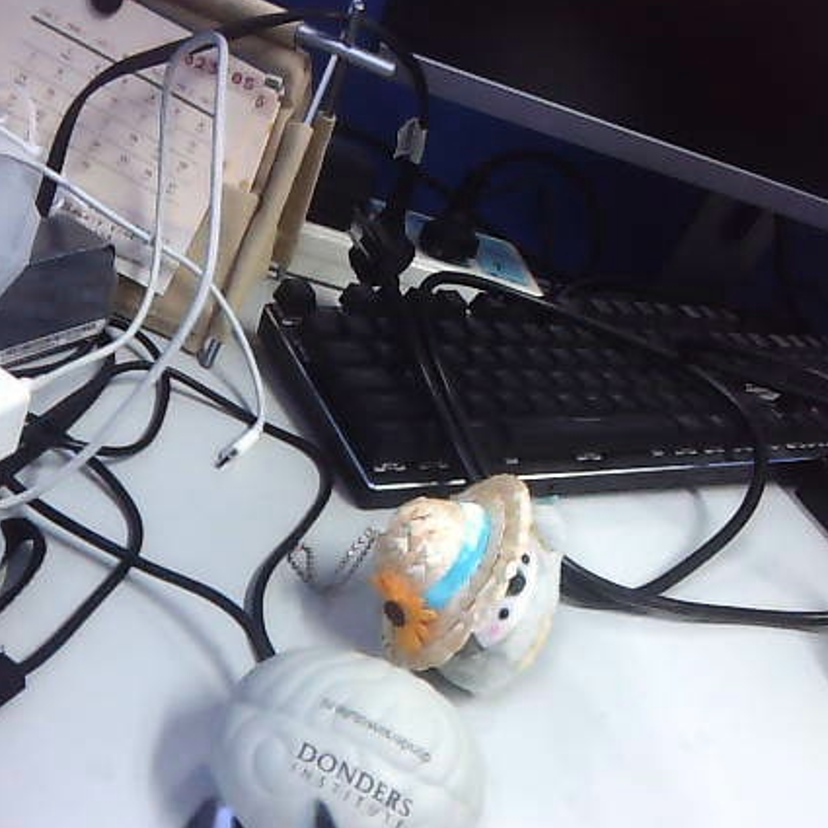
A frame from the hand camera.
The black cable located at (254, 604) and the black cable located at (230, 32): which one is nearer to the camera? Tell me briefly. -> Going with the black cable located at (254, 604).
